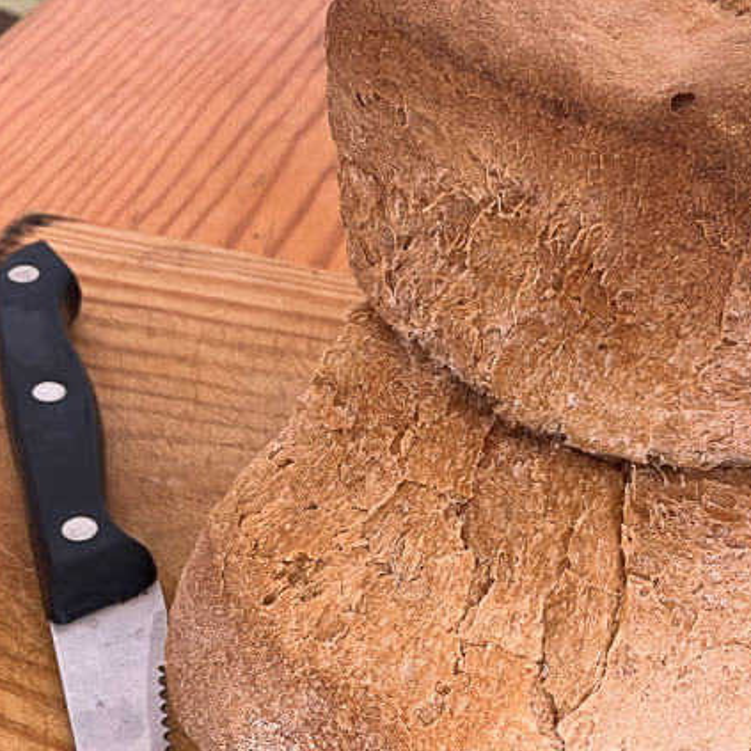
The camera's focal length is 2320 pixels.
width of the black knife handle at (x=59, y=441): 0.026 meters.
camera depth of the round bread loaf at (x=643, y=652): 0.532 meters.
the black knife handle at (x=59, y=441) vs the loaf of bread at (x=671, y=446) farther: The black knife handle.
